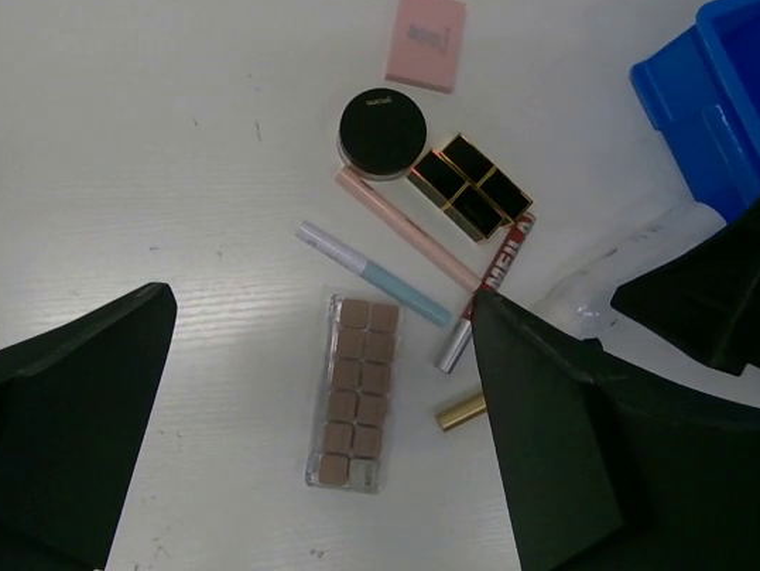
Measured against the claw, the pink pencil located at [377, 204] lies right.
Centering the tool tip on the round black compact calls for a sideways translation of 31 mm right.
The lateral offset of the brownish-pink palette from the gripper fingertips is 13 mm right.
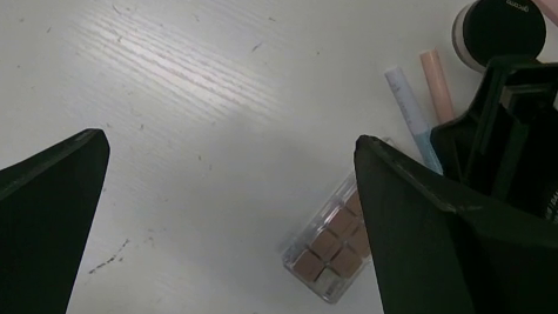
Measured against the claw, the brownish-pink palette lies right.
